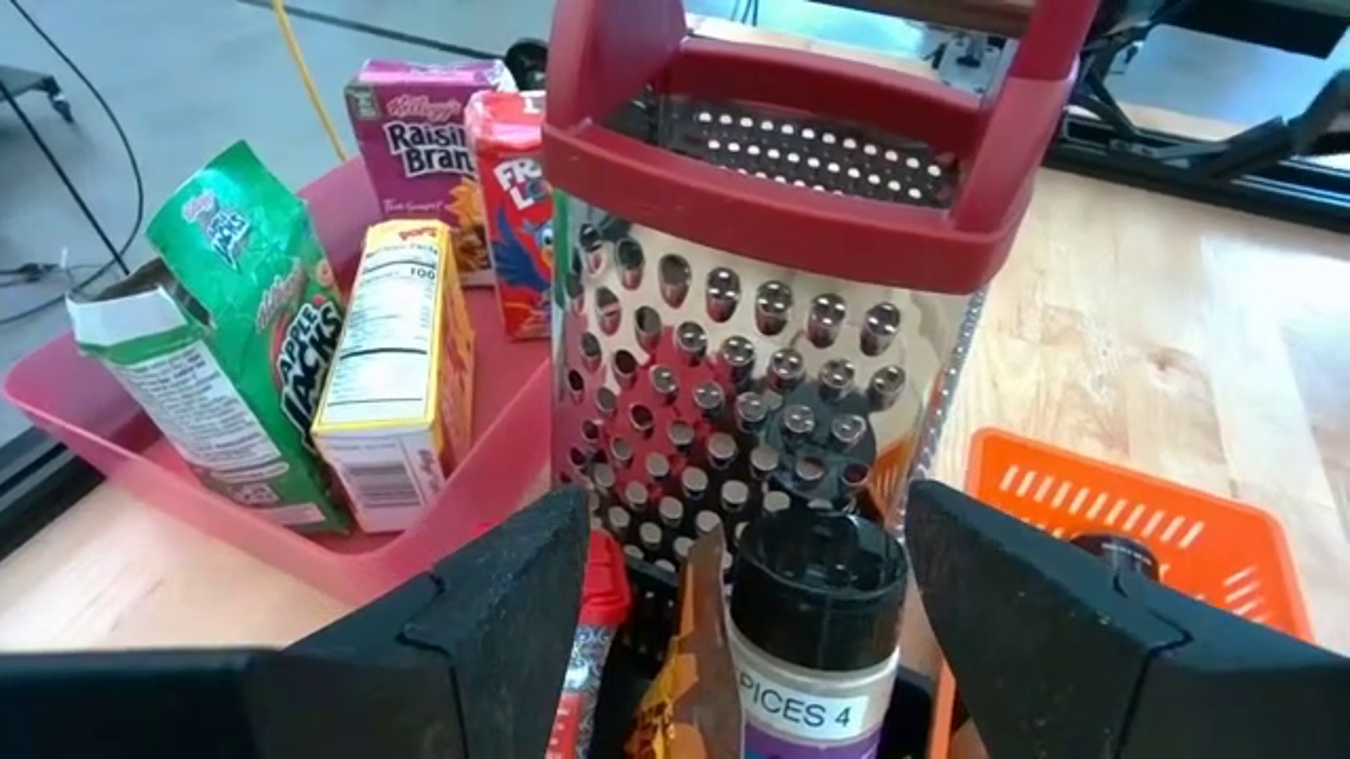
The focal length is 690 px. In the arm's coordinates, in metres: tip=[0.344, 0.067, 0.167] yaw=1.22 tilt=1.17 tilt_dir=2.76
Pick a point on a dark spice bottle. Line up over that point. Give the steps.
Dark spice bottle: at (813, 631)
Going straight down, the gripper lands at: (712, 654)
Offset right in the image ~ 0.026 m
Offset up in the image ~ 0.012 m
Image right, in the arm's axes = (cos(yaw), sin(yaw)) = (cos(1.22), sin(1.22)) = (0.344, 0.939)
Image up, in the arm's axes = (-sin(yaw), cos(yaw)) = (-0.939, 0.344)
Move = offset right * image right + offset up * image up = 0.026 * (0.344, 0.939) + 0.012 * (-0.939, 0.344) = (-0.002, 0.029) m
New position = tip + move = (0.344, 0.067) + (-0.002, 0.029) = (0.342, 0.096) m
Distance to move = sqrt((-0.002)**2 + 0.029**2) = 0.029 m
Already lined up (within 0.02 m)? 0.029 >= 0.02, so no
